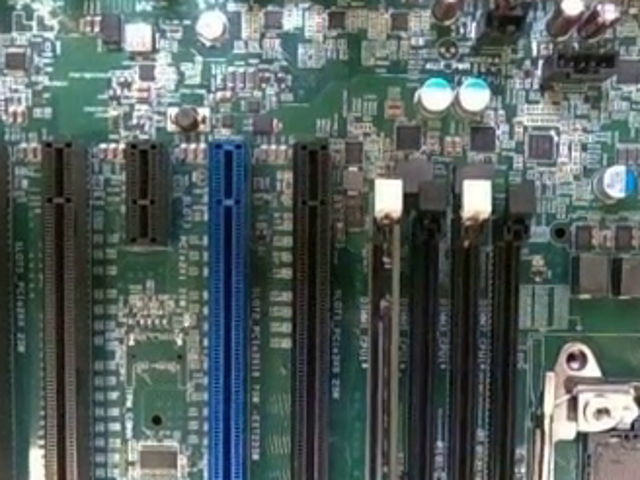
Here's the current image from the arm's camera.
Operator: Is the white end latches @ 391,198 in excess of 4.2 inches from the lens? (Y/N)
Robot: Y.
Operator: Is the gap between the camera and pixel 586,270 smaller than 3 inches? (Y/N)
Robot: N.
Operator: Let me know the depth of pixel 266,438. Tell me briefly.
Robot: Maybe 8 inches.
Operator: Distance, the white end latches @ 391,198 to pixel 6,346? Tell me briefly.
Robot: Looks like 4 inches.
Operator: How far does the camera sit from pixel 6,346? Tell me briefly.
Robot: Depth: 8 inches.
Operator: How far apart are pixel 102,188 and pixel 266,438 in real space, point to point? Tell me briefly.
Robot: Roughly 3 inches.
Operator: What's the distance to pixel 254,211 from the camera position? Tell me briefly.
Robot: Estimated at 8 inches.
